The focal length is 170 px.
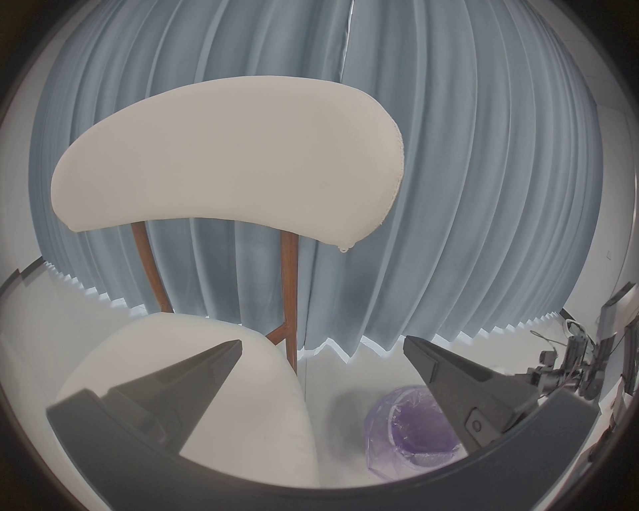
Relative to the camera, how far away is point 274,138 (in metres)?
0.14

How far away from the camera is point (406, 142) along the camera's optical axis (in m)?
0.34

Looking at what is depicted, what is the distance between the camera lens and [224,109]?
0.14 m

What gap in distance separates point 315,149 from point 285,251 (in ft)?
0.53

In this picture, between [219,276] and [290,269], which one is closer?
[290,269]

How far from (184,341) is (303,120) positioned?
1.120 ft

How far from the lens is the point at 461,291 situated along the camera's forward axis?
21.57 inches

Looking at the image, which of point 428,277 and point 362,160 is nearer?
point 362,160

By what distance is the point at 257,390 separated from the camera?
181 millimetres

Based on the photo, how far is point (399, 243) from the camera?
21.56 inches

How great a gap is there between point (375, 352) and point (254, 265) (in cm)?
65.3

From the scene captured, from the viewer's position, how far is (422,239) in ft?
1.63

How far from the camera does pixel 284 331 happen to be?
1.078 feet

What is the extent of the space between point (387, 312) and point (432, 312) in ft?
0.70

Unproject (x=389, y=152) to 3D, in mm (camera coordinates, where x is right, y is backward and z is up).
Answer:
(46, -98, 68)

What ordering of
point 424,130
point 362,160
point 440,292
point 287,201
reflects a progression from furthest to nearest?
1. point 440,292
2. point 424,130
3. point 287,201
4. point 362,160

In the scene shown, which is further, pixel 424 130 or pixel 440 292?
pixel 440 292

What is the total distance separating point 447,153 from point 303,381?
0.91 meters

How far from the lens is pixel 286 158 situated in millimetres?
146

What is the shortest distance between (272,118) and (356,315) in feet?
1.97

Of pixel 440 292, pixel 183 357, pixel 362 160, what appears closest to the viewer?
pixel 362 160

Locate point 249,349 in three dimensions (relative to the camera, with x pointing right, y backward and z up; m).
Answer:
(-0.108, -0.237, -0.145)

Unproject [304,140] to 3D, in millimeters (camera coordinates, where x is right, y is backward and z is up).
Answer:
(-12, -130, 98)
